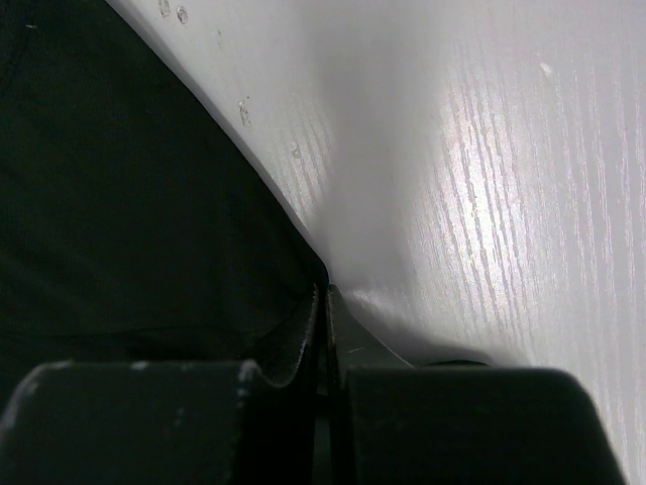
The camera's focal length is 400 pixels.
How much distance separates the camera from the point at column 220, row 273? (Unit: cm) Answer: 15.7 cm
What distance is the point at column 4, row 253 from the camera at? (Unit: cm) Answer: 17.0 cm
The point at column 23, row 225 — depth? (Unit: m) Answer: 0.162 m
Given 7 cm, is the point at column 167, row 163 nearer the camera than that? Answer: no
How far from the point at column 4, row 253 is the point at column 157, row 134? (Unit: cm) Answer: 9.8 cm
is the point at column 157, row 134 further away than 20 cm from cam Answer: no
